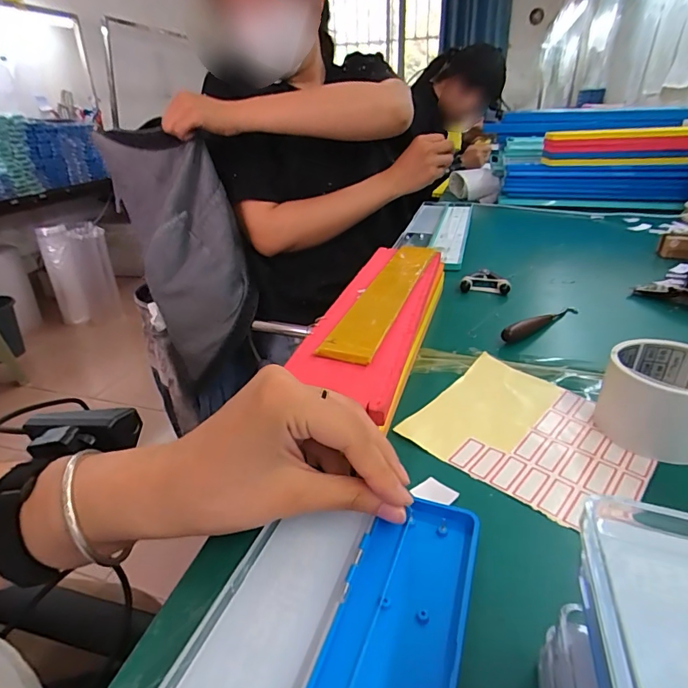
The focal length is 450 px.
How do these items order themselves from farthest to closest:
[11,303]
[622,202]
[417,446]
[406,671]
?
[11,303], [622,202], [417,446], [406,671]

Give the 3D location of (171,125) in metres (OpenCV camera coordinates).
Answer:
(-0.253, -0.321, 0.660)

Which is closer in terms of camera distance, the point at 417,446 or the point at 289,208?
the point at 417,446

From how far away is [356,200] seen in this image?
819 mm

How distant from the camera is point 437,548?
24.0cm

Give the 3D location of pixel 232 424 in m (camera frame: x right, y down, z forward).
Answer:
(-0.056, 0.040, 0.224)

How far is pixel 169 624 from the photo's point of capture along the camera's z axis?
208 millimetres

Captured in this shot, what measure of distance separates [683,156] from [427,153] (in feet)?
1.904

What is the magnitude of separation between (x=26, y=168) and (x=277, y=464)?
8.548ft

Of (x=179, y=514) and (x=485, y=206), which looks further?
(x=485, y=206)

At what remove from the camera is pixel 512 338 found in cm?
44.9

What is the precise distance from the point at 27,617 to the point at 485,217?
1.095 m

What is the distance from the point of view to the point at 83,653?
341 millimetres

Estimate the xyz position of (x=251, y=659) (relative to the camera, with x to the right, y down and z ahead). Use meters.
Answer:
(-0.040, 0.136, 0.194)

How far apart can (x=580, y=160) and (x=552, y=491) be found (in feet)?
3.184

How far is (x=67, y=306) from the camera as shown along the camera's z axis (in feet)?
8.266

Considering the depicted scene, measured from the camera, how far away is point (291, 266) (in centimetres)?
82.6

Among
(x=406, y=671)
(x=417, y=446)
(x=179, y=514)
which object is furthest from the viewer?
(x=417, y=446)

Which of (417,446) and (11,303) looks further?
(11,303)

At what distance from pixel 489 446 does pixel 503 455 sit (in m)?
0.012

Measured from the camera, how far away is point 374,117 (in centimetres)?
75.0

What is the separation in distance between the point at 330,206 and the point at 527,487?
644 millimetres

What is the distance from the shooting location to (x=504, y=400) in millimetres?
362
